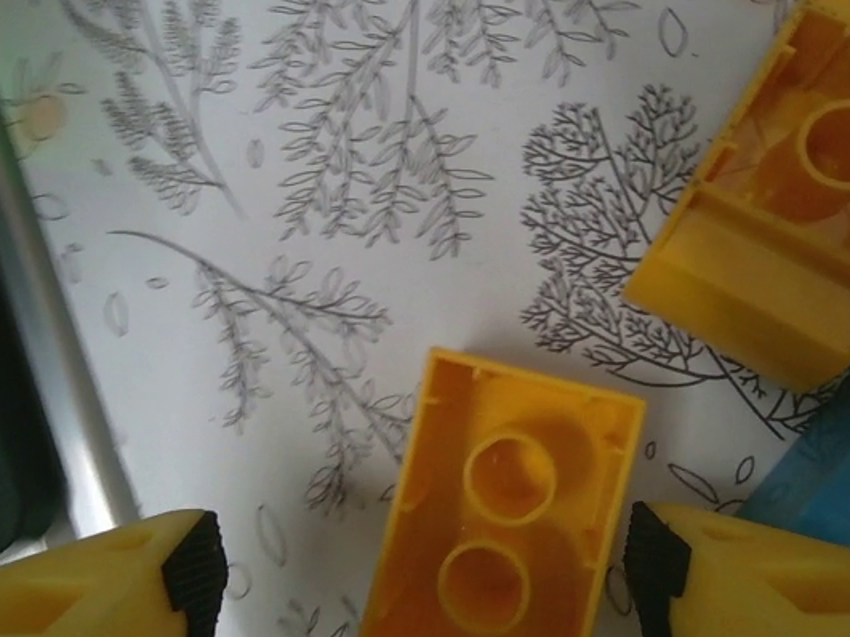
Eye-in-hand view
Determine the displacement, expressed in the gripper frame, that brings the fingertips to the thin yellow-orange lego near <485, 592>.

Right 0.01 metres, down 0.01 metres and back 0.00 metres.

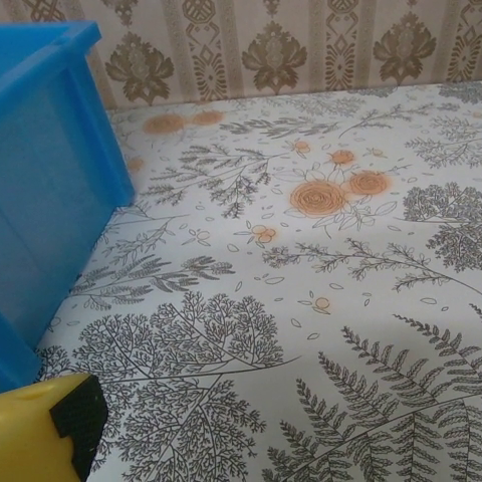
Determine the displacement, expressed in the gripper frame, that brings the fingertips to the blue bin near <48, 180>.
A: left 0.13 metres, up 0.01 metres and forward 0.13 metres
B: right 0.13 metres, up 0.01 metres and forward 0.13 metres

A: left 0.13 metres, up 0.01 metres and forward 0.13 metres

